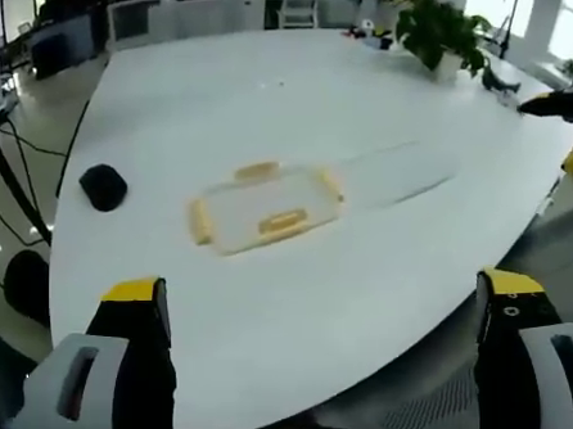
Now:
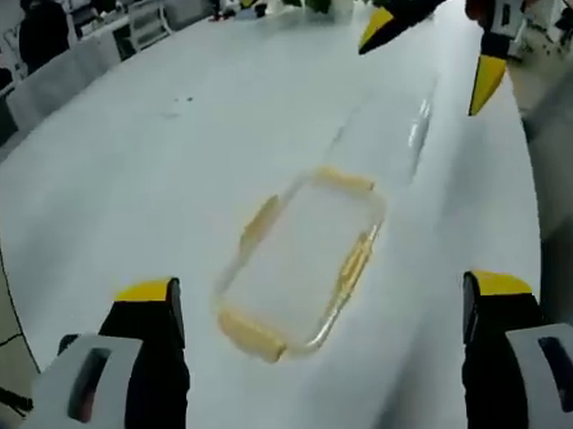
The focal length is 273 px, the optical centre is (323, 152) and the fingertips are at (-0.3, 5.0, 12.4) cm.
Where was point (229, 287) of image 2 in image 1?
[213, 194]
